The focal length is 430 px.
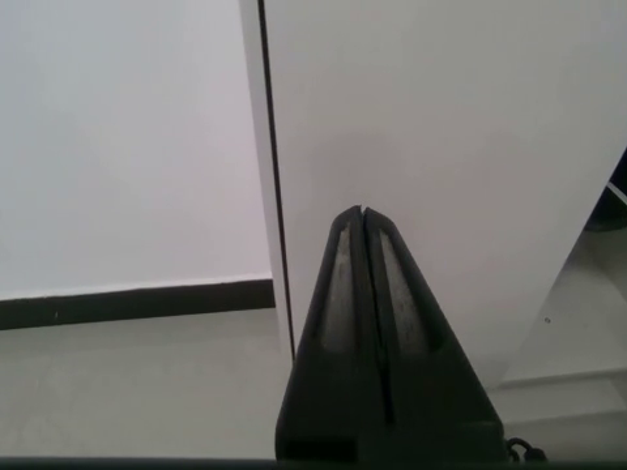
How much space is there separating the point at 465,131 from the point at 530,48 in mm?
48

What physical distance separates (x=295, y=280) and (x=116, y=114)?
0.325m

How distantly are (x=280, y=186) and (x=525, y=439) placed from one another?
50.8 centimetres

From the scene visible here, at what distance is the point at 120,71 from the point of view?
44.2 cm

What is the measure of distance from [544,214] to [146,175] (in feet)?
1.423

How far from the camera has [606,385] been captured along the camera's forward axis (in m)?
0.568

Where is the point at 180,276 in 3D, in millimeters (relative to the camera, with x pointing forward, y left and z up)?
(636, 195, -60)

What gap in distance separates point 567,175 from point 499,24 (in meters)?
0.113

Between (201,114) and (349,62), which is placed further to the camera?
(201,114)

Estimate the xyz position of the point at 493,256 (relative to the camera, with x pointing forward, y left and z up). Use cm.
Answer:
(29.5, -12.6, -1.5)

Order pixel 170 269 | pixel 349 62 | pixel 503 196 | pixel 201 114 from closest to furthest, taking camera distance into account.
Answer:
pixel 349 62, pixel 503 196, pixel 201 114, pixel 170 269

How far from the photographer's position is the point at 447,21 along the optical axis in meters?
0.189

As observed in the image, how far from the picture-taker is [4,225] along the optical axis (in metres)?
0.554

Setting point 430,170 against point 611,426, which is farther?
point 611,426

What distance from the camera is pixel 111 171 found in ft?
1.696

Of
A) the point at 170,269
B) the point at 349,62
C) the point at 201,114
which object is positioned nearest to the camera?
the point at 349,62

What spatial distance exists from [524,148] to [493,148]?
2.0 centimetres

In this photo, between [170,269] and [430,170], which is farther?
[170,269]

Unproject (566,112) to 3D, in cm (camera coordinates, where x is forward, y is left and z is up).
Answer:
(22.7, -13.7, 6.6)

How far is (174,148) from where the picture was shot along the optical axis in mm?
502

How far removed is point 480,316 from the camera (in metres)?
0.347

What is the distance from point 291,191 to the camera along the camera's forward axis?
0.252 meters

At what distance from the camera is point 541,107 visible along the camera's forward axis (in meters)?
0.223
